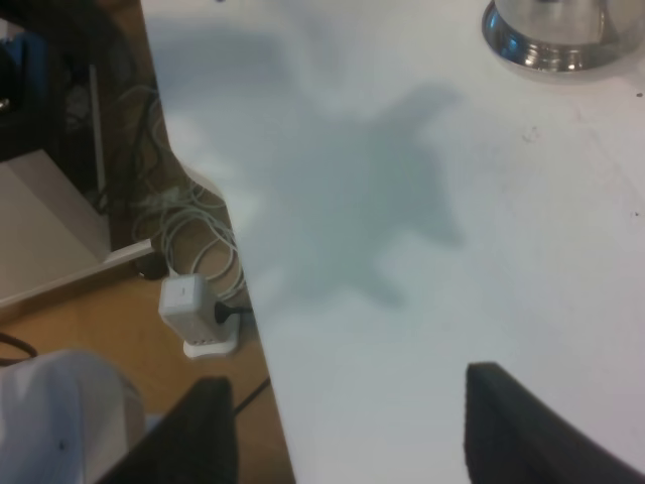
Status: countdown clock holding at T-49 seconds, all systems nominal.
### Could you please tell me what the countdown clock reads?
T-49 seconds

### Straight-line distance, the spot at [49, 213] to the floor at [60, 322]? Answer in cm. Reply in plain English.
Best guess: 28.4cm.

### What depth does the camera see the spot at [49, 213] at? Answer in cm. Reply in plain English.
That's 112.1cm.

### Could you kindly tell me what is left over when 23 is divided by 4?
The remainder is 3.

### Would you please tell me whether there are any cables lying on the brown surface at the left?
Yes, there are several cables lying there.

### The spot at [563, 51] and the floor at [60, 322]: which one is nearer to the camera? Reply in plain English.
Pretty sure it's the spot at [563, 51].

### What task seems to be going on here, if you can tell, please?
Unclear; the gripper is over a mostly empty table

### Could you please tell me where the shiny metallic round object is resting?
The shiny metallic round object is on the white tabletop.

